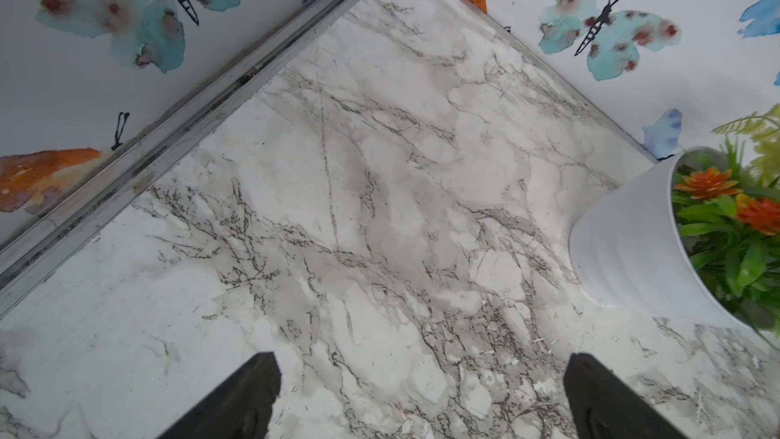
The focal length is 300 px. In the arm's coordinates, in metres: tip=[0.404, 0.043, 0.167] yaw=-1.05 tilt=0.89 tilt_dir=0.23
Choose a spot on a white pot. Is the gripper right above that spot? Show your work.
White pot: at (635, 270)
Spot straight below the gripper: (354, 339)
Offset right in the image: about 0.201 m
Offset up in the image: about 0.045 m
Image right, in the arm's axes = (cos(yaw), sin(yaw)) = (cos(-1.05), sin(-1.05)) = (0.498, -0.867)
Image up, in the arm's axes = (-sin(yaw), cos(yaw)) = (0.867, 0.498)
Move = offset right * image right + offset up * image up = 0.201 * (0.498, -0.867) + 0.045 * (0.867, 0.498) = (0.139, -0.152) m
Target = tip + move = (0.404, 0.043) + (0.139, -0.152) = (0.543, -0.109) m
Length of the move = sqrt(0.139^2 + (-0.152)^2) = 0.206 m
Lined up (within 0.02 m)? 0.206 >= 0.02, so no
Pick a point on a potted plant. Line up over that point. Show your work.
Potted plant: at (712, 242)
Spot straight below the gripper: (354, 339)
Offset right in the image: about 0.221 m
Offset up in the image: about 0.058 m
Image right, in the arm's axes = (cos(yaw), sin(yaw)) = (cos(-1.05), sin(-1.05)) = (0.498, -0.867)
Image up, in the arm's axes = (-sin(yaw), cos(yaw)) = (0.867, 0.498)
Move = offset right * image right + offset up * image up = 0.221 * (0.498, -0.867) + 0.058 * (0.867, 0.498) = (0.160, -0.163) m
Target = tip + move = (0.404, 0.043) + (0.160, -0.163) = (0.564, -0.120) m
Length of the move = sqrt(0.160^2 + (-0.163)^2) = 0.228 m
Already lined up (within 0.02 m)? 0.228 >= 0.02, so no
